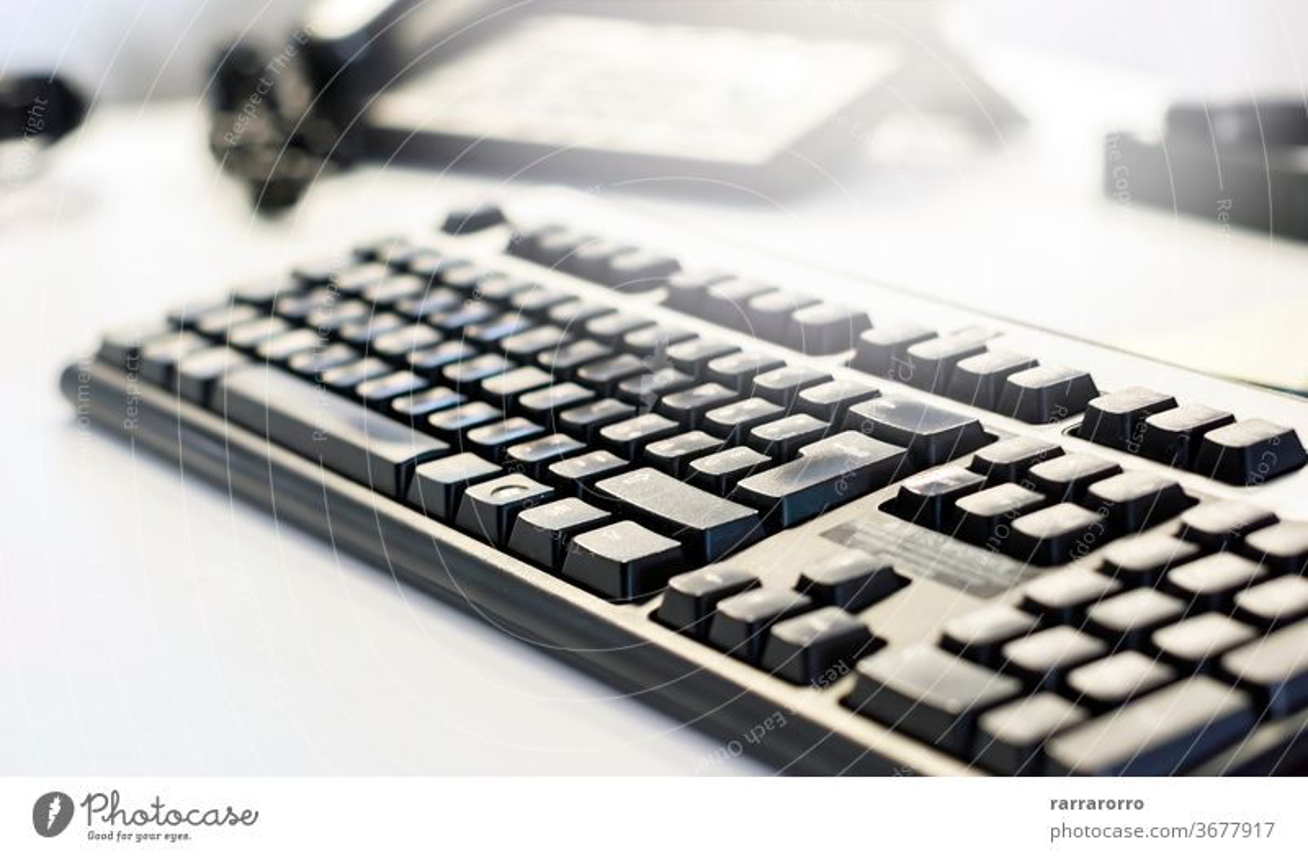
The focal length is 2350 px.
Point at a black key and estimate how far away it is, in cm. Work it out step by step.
Position in the image: (326, 427)
Edges: (219, 383), (440, 455)
Size in pixels = √((440 − 219)² + (455 − 383)²) = 232 px
True size ≈ 8.8 cm
Depth = focal length × true size / size in pixels = 2350 × 8.8 / 232 = 89.1 cm
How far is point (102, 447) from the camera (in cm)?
96.5
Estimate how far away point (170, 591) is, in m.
0.838
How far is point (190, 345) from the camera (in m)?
0.983
